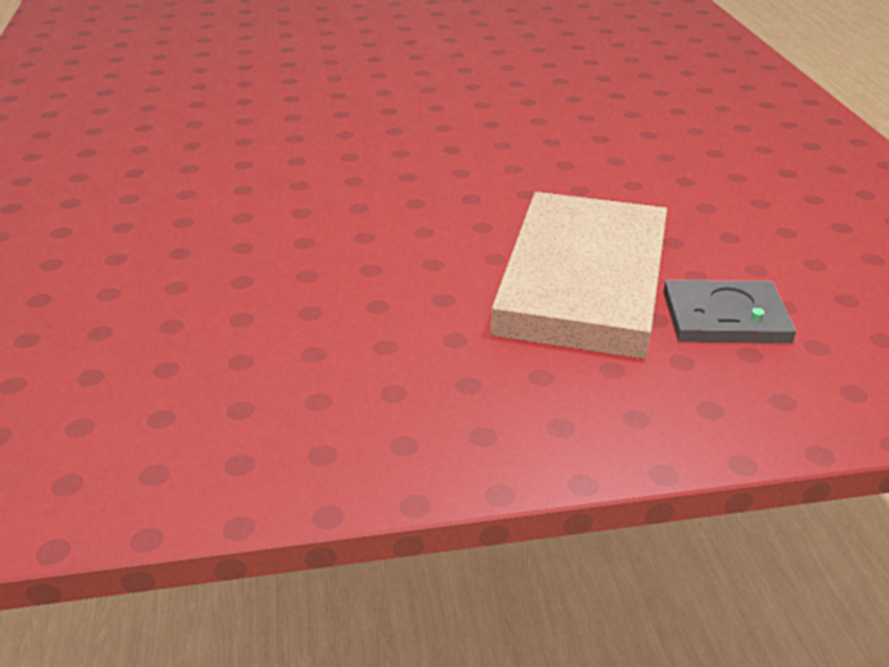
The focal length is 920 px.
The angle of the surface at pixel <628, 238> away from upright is 90 deg.
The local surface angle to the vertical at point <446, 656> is 90 deg.
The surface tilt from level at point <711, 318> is 0 deg.
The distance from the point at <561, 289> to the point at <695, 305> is 5 in.
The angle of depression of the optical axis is 37 deg.
